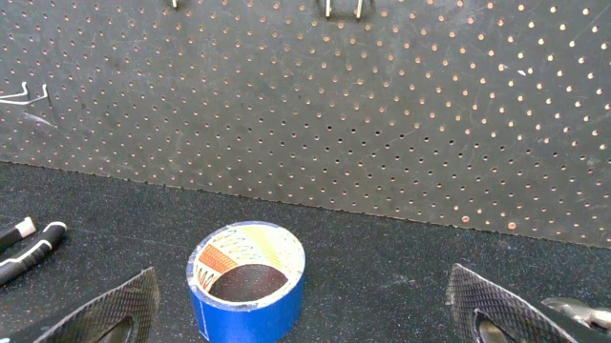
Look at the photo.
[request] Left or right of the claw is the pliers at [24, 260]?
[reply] left
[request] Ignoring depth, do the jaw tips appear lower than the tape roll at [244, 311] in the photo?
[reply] no
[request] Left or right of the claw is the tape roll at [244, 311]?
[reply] left
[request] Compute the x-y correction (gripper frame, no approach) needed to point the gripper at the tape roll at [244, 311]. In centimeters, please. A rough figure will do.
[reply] 4 cm to the left, 10 cm down
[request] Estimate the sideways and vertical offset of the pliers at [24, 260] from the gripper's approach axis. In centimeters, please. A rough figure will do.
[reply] 25 cm to the left, 12 cm down
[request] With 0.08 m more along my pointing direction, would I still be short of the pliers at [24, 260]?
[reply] yes
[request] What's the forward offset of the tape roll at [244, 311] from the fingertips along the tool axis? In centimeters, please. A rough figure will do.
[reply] 6 cm
